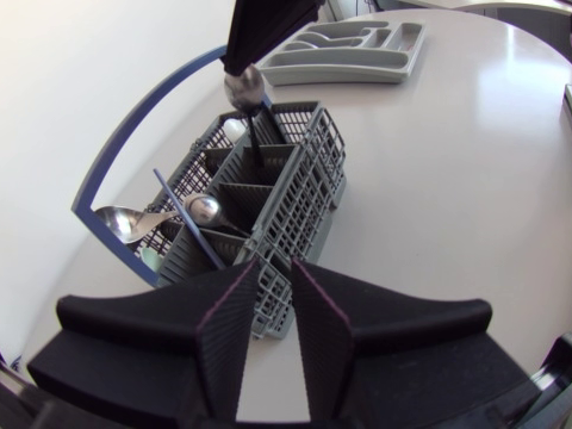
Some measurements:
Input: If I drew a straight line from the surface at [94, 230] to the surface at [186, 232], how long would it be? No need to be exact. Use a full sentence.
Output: The distance separating the surface at [94, 230] and the surface at [186, 232] is roughly 0.08 meters.
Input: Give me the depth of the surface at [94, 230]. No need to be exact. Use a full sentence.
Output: The estimated depth of the surface at [94, 230] from the camera is 0.15 meters.
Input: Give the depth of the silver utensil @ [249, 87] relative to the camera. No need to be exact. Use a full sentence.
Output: The silver utensil @ [249, 87] is at a depth of 0.16 meters.
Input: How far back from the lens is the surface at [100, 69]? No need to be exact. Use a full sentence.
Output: Relative to the camera, the surface at [100, 69] sits at a depth of 0.48 meters.
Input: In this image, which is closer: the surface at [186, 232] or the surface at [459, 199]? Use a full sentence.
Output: Comparing how far the surface at [186, 232] and the surface at [459, 199] are from the camera, the nearer is the surface at [186, 232].
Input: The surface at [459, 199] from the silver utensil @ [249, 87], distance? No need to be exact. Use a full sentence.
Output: A string stretched from the surface at [459, 199] to the silver utensil @ [249, 87] would measure 0.25 meters.
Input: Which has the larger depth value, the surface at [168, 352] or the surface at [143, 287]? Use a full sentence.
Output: In terms of distance to the camera, between the surface at [168, 352] and the surface at [143, 287] the larger belongs to the surface at [143, 287].
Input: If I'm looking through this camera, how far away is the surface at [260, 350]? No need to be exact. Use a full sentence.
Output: Measured from the camera, the surface at [260, 350] is 0.25 meters away.
